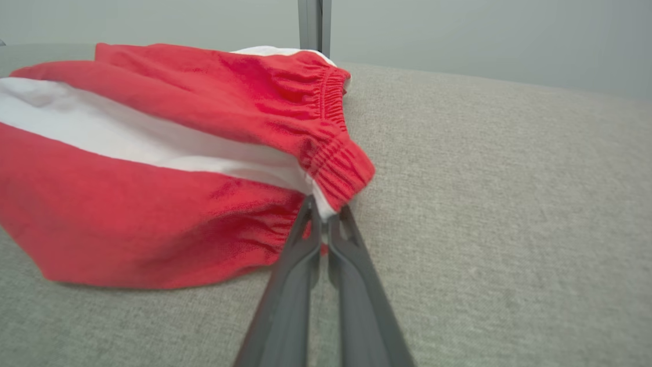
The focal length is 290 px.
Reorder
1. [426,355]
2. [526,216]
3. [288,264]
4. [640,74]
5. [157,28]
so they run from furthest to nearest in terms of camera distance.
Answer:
[157,28] > [640,74] > [526,216] > [426,355] > [288,264]

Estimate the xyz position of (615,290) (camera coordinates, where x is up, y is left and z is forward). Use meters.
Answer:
(-0.048, -0.132, 0.121)

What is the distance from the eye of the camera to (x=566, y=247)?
137 mm

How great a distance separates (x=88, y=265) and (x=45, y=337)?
0.031 m

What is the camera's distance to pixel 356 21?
567mm

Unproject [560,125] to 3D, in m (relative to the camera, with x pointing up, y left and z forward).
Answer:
(0.048, -0.190, 0.224)

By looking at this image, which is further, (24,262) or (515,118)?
(515,118)

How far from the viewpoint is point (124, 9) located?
0.645 metres

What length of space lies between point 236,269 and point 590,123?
297 millimetres

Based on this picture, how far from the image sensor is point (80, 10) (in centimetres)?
67.3

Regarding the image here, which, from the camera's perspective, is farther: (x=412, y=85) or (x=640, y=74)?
(x=640, y=74)

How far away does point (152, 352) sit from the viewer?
4.06 inches

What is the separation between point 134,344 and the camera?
105 millimetres

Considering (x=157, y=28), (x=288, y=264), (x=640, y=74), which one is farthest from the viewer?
(x=157, y=28)

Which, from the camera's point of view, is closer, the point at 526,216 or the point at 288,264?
the point at 288,264

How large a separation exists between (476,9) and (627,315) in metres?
0.554

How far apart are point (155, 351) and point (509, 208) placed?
0.180 meters

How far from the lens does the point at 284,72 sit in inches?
7.85

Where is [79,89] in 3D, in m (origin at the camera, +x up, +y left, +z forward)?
(0.051, 0.134, 0.150)

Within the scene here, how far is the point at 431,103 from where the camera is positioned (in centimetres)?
24.2

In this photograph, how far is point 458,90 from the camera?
0.272 metres

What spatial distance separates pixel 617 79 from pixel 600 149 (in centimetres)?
48.7

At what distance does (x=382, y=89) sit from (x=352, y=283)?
0.227 meters
